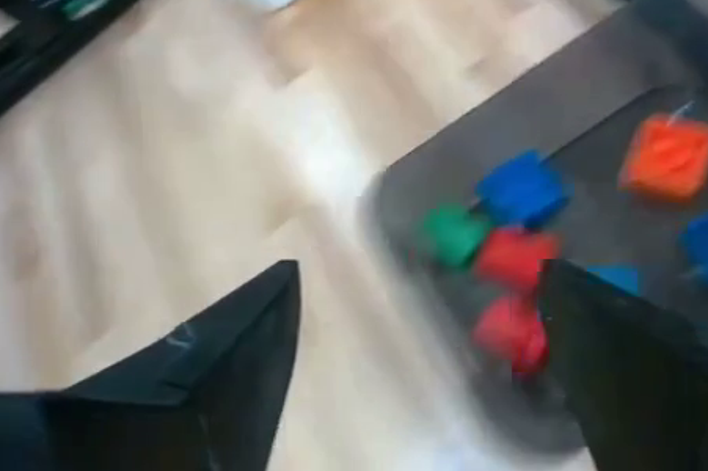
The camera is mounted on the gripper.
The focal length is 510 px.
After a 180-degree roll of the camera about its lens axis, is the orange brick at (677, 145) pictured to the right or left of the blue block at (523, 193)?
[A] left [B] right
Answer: [A]
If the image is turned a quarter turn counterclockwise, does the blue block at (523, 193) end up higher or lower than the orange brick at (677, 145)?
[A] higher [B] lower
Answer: [B]
